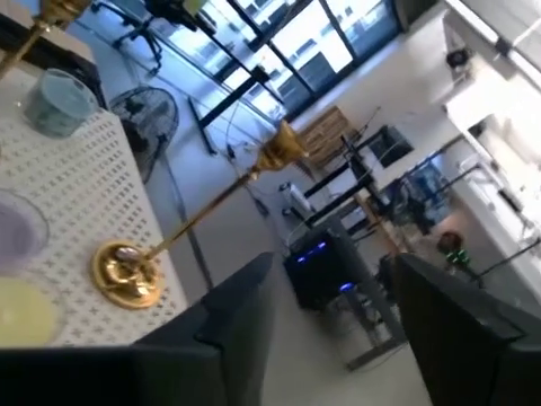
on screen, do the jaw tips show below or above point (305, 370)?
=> Above
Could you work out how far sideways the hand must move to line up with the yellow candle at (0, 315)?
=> Left: 169 mm
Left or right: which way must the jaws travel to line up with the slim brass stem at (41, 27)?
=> Left
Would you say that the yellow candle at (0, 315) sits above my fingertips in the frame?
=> No
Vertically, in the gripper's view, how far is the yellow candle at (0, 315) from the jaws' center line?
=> Down: 63 mm
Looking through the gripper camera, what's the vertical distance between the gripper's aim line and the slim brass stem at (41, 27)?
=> Up: 80 mm
